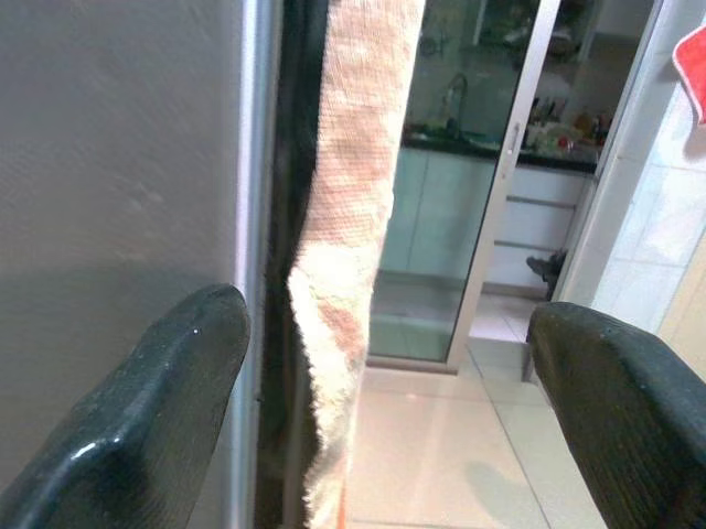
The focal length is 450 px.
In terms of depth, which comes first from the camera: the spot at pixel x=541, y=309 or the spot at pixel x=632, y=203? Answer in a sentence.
It's the spot at pixel x=541, y=309.
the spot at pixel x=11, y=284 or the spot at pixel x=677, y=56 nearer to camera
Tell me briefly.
the spot at pixel x=11, y=284
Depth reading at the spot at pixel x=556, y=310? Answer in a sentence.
The depth is 9.6cm.
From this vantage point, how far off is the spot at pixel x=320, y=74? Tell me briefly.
Estimated at 9.9cm.
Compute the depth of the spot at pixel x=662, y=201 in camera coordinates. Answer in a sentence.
It's about 119.3cm away.
